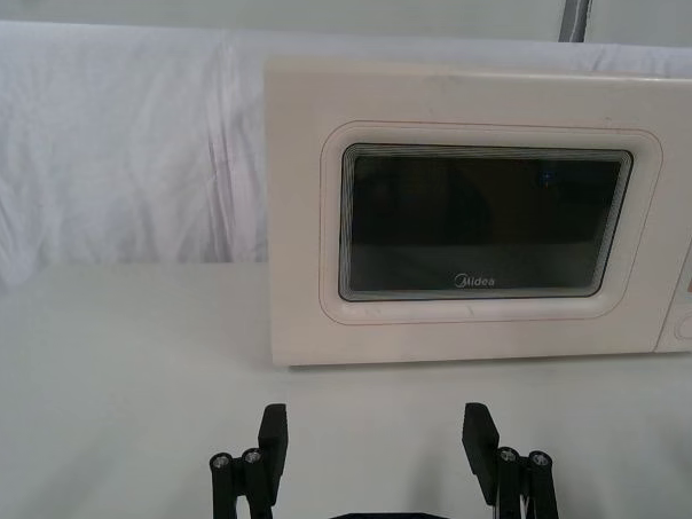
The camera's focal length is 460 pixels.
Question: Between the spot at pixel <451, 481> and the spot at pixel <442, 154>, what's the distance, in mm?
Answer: Approx. 227 mm.

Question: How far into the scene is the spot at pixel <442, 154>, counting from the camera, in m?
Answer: Approx. 0.329 m.

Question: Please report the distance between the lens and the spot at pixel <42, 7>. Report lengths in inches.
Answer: Approx. 27.3 in.

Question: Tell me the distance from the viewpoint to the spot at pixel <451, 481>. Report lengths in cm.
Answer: Approx. 29.8 cm.

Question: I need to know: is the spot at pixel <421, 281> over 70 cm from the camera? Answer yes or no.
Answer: No.

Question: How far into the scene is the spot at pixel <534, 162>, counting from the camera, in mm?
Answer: Approx. 340 mm.

